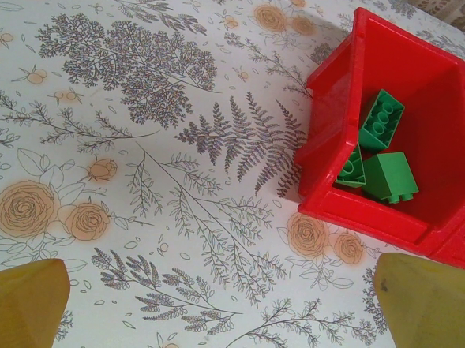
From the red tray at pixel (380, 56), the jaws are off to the left as seen in the photo.
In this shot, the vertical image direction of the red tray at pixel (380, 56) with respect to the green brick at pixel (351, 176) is up.
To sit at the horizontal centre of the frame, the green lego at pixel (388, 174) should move left.
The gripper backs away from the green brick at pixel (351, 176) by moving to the left.
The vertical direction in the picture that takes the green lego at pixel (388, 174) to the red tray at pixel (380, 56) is up.
